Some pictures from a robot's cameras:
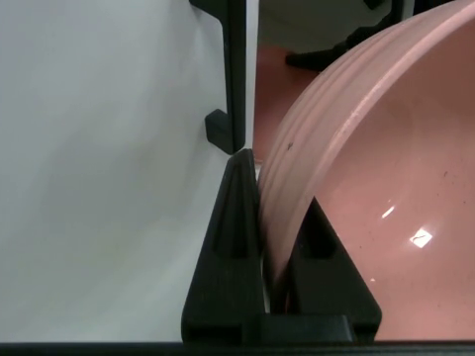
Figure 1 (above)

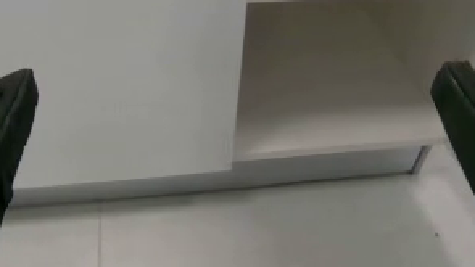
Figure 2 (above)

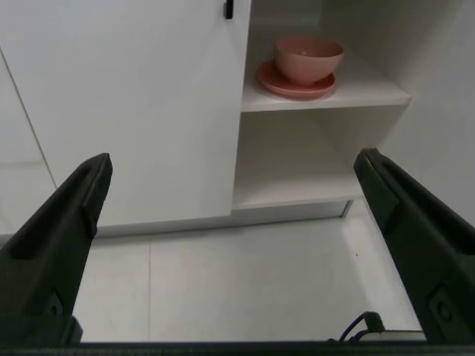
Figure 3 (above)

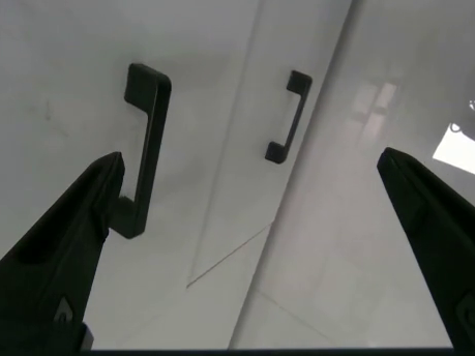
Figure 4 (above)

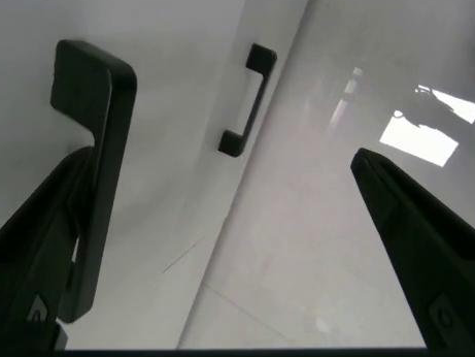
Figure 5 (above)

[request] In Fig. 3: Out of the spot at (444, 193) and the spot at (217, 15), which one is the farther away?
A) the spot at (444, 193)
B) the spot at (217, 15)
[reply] A
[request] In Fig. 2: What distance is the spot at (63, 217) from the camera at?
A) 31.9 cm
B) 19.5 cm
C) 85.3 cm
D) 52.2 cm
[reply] C
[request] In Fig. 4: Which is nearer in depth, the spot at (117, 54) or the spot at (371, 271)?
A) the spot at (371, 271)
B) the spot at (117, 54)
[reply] B
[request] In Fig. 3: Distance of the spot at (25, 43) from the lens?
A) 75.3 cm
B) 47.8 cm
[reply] B
